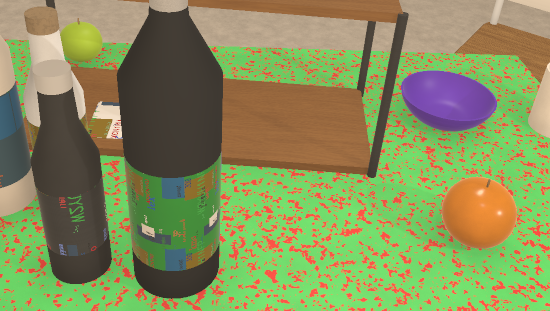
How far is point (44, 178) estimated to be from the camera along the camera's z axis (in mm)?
549

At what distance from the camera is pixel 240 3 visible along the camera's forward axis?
66.3 cm

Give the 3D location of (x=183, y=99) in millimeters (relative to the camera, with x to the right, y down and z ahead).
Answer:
(-72, -44, 484)

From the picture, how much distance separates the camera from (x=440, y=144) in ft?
2.841

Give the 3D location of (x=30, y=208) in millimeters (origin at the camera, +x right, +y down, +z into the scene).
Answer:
(-278, 60, 711)

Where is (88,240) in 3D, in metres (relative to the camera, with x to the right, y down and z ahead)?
(-0.179, 0.081, 0.601)

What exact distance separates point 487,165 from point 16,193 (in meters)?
0.595

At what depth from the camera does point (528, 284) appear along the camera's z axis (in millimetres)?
666

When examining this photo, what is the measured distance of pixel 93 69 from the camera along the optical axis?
944mm

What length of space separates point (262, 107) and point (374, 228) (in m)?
0.267

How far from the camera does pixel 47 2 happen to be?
0.878m

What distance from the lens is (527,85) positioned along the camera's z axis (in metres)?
1.022

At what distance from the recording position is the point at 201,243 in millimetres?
591

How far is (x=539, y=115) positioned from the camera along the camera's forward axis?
0.896m
